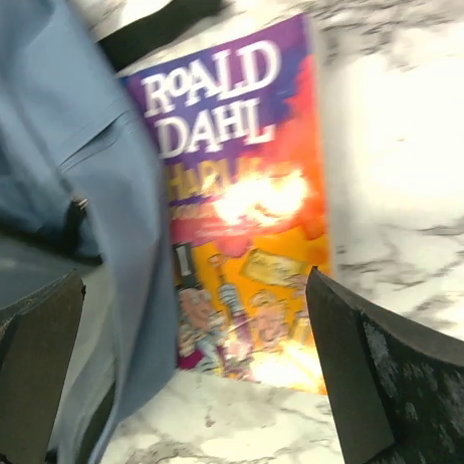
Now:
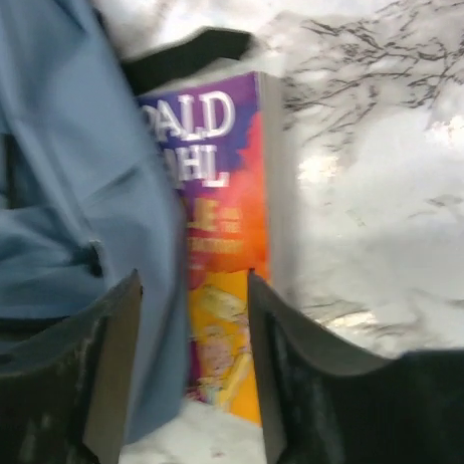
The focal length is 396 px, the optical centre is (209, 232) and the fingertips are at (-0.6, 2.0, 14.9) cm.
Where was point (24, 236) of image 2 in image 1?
out of view
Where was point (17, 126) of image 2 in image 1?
out of view
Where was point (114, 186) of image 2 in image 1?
[92, 145]
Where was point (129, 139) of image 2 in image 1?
[104, 100]
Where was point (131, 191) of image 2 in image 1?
[109, 148]
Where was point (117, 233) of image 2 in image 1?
[98, 188]
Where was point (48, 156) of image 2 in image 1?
[23, 122]
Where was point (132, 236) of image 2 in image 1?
[115, 190]
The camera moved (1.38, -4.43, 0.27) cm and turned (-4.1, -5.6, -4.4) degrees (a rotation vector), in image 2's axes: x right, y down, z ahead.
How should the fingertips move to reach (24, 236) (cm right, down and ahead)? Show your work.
Match in image 1: out of view, so can't triangulate
Depth ≈ 23.8 cm
Right of the camera = (x - centre x) × depth / focal length = (24 - 209) × 23.8 / 396 = -11.1 cm
Down from the camera = (y - centre y) × depth / focal length = (236 - 232) × 23.8 / 396 = 0.2 cm
Offset = (right, down, depth) - fingertips = (-11.1, 0.2, 23.8) - (-0.6, 2.0, 14.9) = (-10.5, -1.8, 8.9) cm
Between the fingers? no
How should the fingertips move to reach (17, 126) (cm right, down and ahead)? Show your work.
Match in image 1: out of view, so can't triangulate
Depth ≈ 23.5 cm
Right of the camera ≈ -11.5 cm
Down from the camera ≈ -6.4 cm
Offset = (right, down, depth) - fingertips = (-11.5, -6.4, 23.5) - (-0.6, 2.0, 14.9) = (-10.9, -8.4, 8.6) cm
Between the fingers? no
